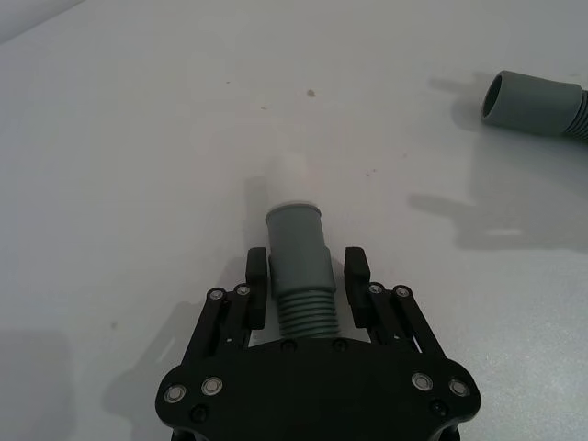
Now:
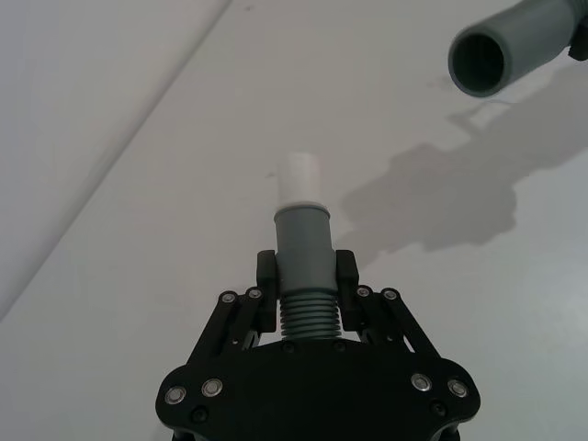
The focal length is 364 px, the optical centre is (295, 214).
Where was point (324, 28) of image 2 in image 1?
out of view
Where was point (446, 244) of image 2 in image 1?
[495, 259]
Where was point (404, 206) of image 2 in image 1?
[455, 184]
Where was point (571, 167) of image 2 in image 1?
out of view
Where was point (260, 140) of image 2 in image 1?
[295, 23]
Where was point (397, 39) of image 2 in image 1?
out of view
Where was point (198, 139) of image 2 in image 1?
out of view
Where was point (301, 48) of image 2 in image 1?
out of view
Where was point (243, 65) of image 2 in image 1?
out of view
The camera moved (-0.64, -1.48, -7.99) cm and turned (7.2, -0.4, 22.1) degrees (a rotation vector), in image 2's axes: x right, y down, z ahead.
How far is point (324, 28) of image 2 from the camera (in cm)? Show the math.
Same point in image 1: out of view, so can't triangulate
Depth by eye ~ 40.5 cm
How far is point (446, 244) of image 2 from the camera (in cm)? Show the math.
Same point in image 1: (495, 259)
Lens distortion: small
Without the rotation = (495, 259) rotated by (-7.2, 0.4, -22.1) degrees = (511, 224)
Shift in x = 511 - 446 = 65 px
Pixels from centre = 511 - 295 = 216 px
Depth = (focal length * move right - pixels from centre * move ahead) / shift = (364 * (-0.64) - 216 * (-7.99)) / 65 = (-232.96 - (-1725.84)) / 65 = 1492.88 / 65 = 23.0 cm
